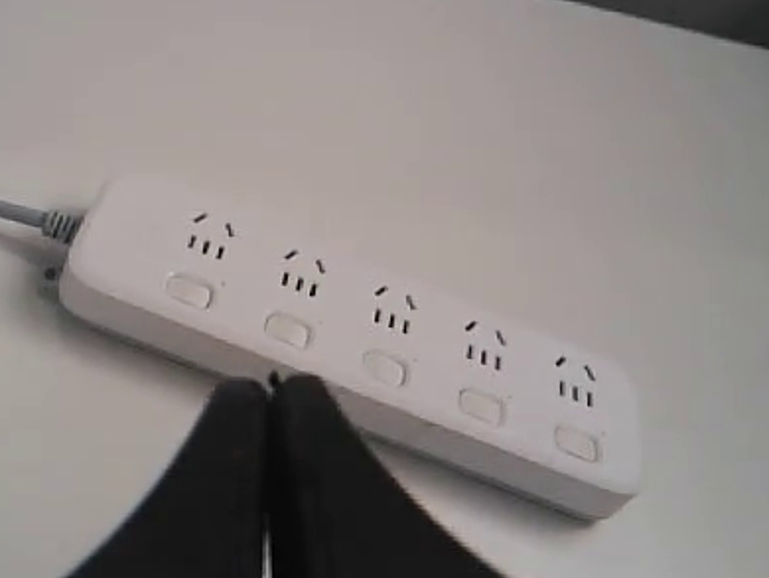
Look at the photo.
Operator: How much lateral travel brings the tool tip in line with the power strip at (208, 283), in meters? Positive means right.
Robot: -0.021
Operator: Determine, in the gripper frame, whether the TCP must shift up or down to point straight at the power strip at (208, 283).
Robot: down
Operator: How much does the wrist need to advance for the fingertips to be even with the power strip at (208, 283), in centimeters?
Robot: 24.4
